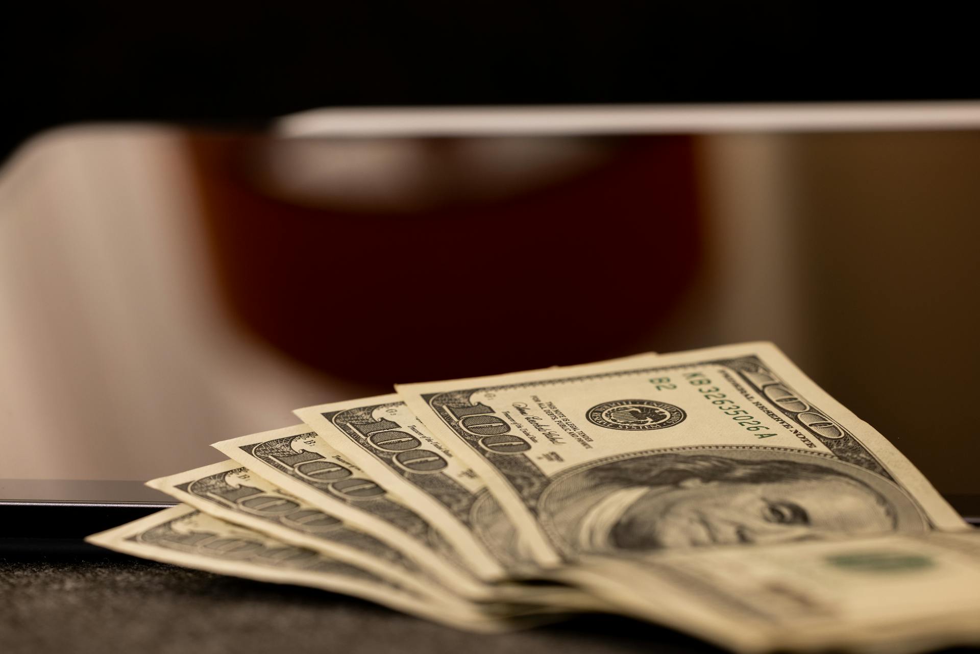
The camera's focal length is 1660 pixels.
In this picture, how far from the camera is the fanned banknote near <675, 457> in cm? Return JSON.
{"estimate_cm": 27.6}
